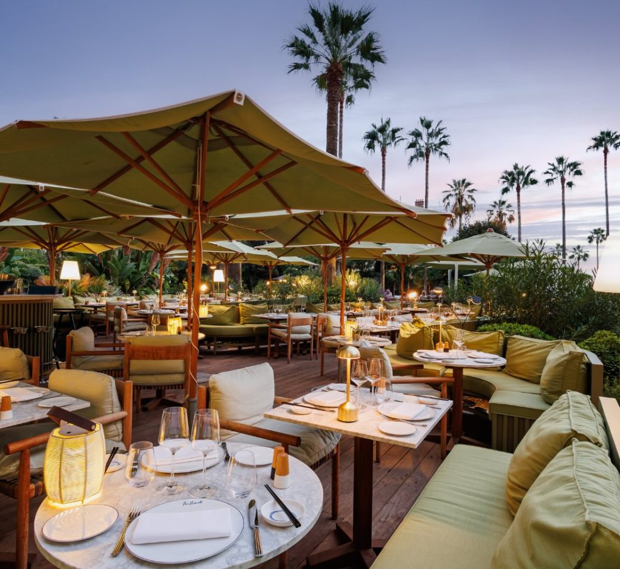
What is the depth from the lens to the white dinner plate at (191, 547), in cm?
122.1
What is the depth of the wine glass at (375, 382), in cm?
263.1
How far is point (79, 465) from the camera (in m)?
1.42
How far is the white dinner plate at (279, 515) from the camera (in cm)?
143.8
